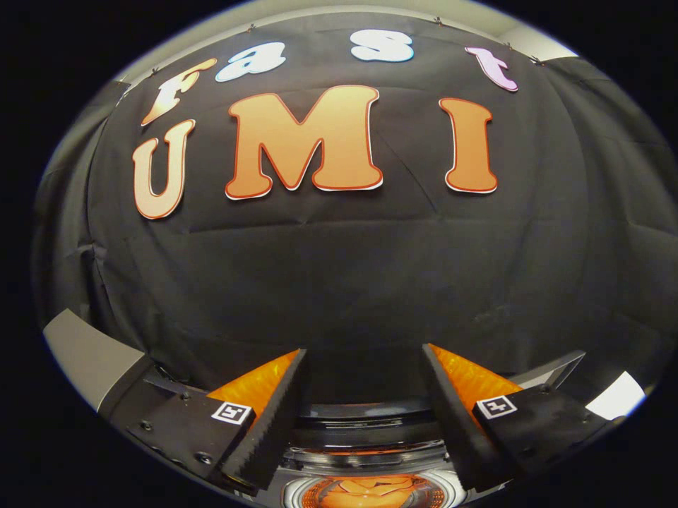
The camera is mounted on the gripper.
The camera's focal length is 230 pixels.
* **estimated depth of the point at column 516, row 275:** 53.9 cm
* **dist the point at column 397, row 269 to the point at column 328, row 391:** 56.2 cm
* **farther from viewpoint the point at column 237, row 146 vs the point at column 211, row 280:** The point at column 211, row 280
